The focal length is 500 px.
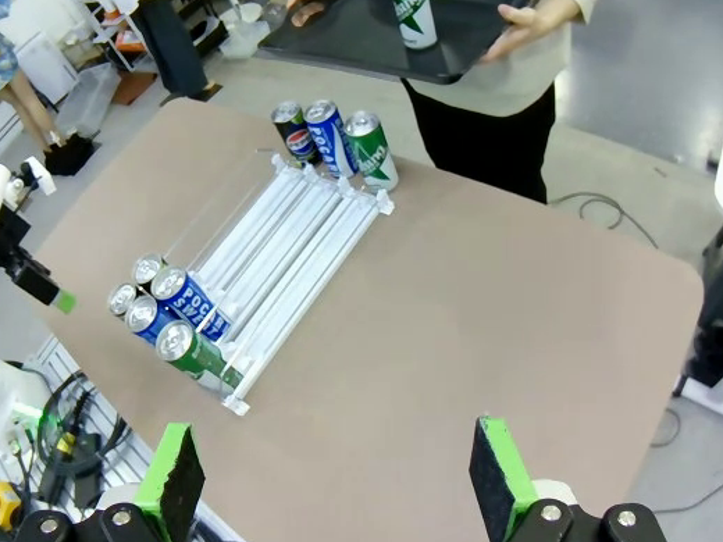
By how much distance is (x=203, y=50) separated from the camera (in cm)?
294.6

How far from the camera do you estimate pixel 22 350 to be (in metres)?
2.110

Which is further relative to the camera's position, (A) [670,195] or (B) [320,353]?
(A) [670,195]

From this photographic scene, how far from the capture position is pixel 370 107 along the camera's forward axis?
2242mm

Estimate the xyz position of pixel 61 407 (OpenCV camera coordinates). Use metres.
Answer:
(-0.633, 0.291, 0.914)

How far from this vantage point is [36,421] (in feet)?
2.878

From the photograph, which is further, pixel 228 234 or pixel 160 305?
pixel 228 234

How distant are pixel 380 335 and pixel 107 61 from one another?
3.744 metres

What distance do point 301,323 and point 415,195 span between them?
25.7cm

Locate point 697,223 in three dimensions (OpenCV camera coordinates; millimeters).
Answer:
(1200, -171, 1524)

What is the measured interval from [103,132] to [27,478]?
8.827ft

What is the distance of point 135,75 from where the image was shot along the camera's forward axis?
316.9 centimetres

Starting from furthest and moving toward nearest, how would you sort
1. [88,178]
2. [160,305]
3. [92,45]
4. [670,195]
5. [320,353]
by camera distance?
[92,45]
[88,178]
[670,195]
[320,353]
[160,305]

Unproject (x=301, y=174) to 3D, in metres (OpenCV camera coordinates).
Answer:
(-0.102, -0.163, 0.840)

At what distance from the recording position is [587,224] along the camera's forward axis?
2.136ft

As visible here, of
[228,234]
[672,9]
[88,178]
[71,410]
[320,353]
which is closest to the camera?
[320,353]

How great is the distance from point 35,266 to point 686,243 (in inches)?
71.01

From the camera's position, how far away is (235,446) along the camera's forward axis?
0.627 metres

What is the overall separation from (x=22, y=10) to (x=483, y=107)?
4038 millimetres

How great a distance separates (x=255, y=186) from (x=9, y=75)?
2.332m

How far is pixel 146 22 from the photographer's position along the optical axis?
7.309 ft

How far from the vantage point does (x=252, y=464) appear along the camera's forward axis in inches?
23.86

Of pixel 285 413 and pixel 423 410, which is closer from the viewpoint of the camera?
pixel 423 410
